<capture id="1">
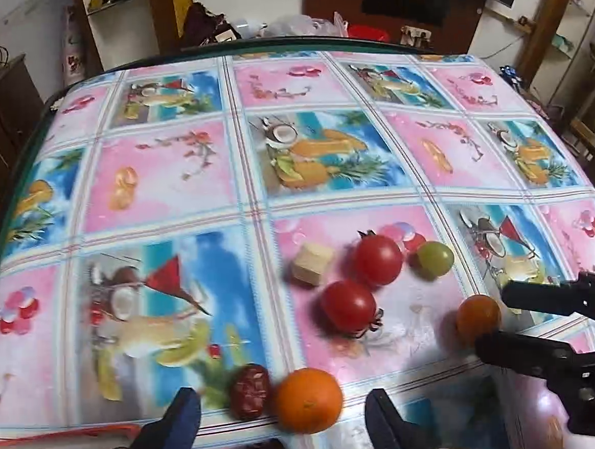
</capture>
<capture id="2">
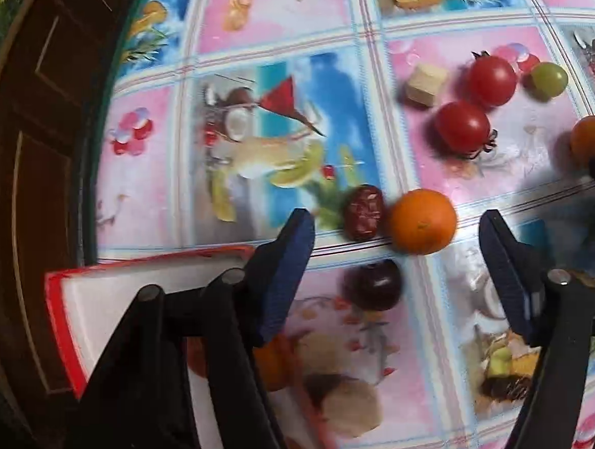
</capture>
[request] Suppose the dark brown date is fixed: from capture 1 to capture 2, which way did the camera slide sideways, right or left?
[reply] left
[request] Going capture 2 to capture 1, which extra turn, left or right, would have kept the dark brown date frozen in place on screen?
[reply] left
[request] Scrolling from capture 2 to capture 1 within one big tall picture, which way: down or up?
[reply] up
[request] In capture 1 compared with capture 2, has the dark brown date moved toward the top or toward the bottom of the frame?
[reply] toward the bottom
